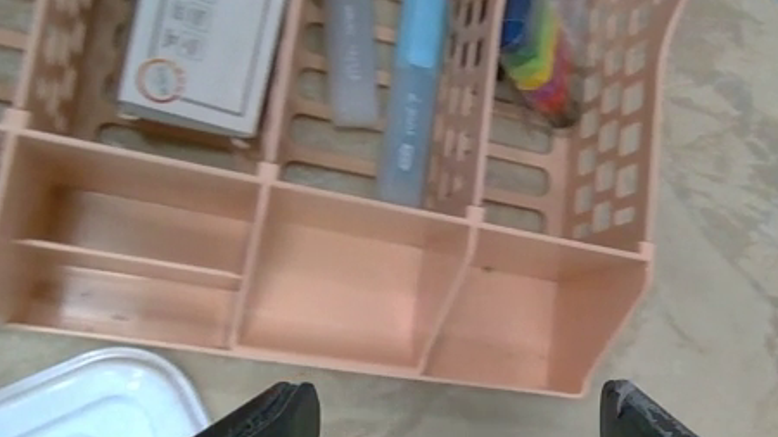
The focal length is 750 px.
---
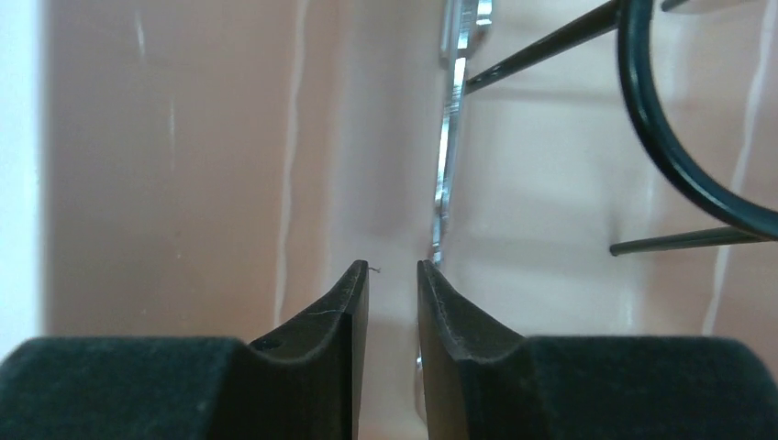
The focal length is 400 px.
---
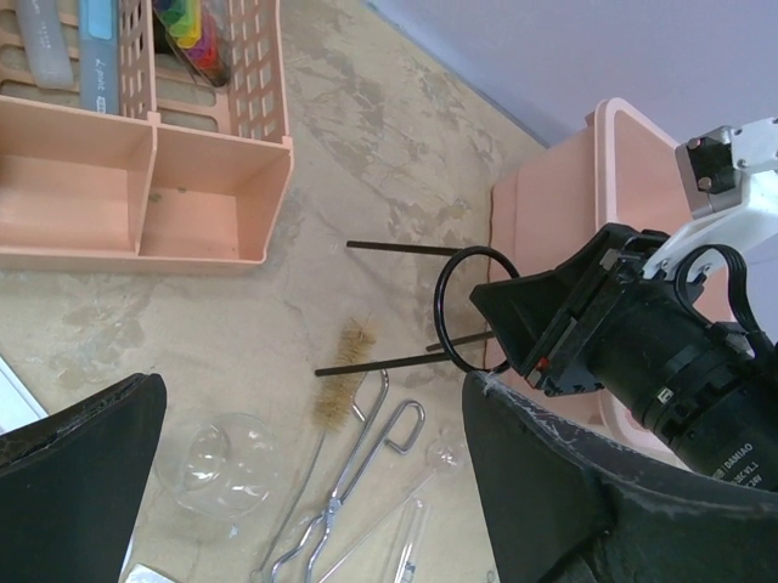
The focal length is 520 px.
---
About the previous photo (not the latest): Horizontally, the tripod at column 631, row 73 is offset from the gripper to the right.
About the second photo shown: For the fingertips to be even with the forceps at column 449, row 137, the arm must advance 3.0 in.
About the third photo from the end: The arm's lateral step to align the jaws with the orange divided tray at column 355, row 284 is 2.2 in to the left.
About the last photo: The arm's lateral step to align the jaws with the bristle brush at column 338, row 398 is 0.3 in to the right.
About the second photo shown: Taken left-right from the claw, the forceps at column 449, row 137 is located 1.1 in to the right.
